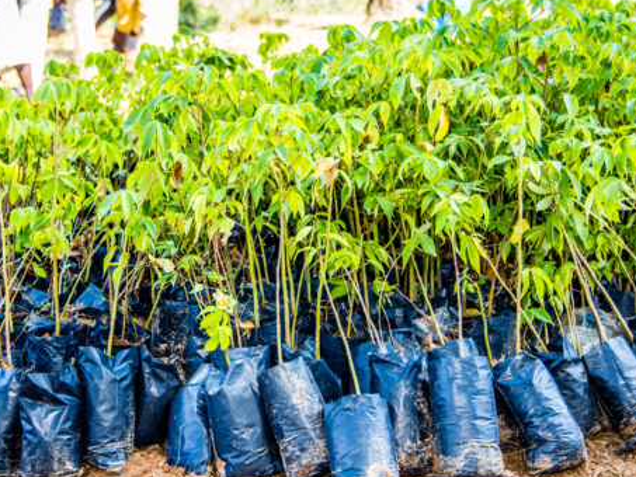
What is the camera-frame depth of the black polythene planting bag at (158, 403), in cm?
242.6
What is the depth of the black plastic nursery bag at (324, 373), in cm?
239.6
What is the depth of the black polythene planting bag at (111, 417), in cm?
235.0
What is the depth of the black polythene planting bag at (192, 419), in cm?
234.0
